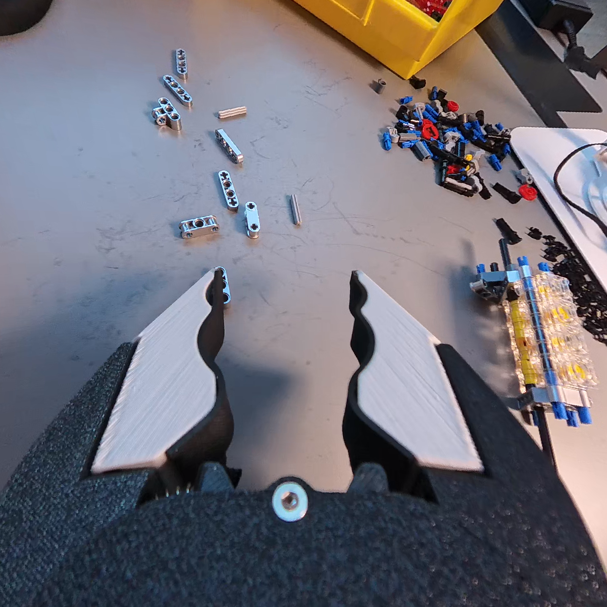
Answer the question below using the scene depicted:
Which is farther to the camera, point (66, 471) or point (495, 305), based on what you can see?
point (495, 305)

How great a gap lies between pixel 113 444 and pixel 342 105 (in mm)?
302

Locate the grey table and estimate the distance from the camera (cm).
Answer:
[43, 177], 17.7 cm

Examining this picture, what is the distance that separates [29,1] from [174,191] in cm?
18.6

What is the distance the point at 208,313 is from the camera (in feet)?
0.334

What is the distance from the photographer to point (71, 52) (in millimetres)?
221

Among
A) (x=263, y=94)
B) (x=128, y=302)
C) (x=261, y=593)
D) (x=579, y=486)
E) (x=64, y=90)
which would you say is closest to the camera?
(x=261, y=593)

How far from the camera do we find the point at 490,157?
287mm

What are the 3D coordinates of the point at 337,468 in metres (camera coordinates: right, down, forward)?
(0.017, 0.083, 0.154)

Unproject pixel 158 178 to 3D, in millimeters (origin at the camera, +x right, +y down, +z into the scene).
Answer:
(-96, -81, 196)

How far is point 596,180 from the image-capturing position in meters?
0.305

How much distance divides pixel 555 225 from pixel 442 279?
14.2 cm

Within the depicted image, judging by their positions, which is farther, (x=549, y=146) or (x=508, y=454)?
(x=549, y=146)

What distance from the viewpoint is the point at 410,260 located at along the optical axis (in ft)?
0.725

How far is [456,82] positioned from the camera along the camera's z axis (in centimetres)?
33.5

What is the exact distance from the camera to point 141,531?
0.046 meters

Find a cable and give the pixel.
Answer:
(560, 184)

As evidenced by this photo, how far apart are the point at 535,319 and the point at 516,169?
0.618 ft

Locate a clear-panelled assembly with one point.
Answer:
[544,339]

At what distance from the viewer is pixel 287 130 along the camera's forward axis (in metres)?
0.244
